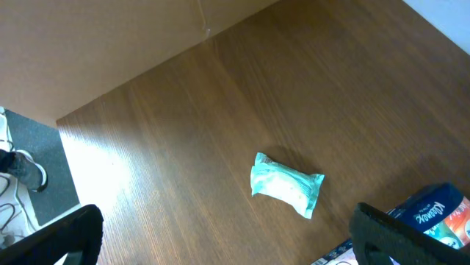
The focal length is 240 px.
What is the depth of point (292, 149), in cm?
44.5
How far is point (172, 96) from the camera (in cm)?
51.3
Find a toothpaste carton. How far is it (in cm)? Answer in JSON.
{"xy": [435, 210], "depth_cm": 33.2}
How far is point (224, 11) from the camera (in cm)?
50.9
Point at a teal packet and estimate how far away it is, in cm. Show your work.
Pixel: (280, 182)
Endpoints: (250, 173), (317, 197)
Size in pixels = sqrt((317 - 250)**2 + (197 - 173)**2) = 71 px
Physical size ~ 11.4 cm
Depth = focal length * physical size / size in pixels = 240 * 11.4 / 71 = 38.5 cm
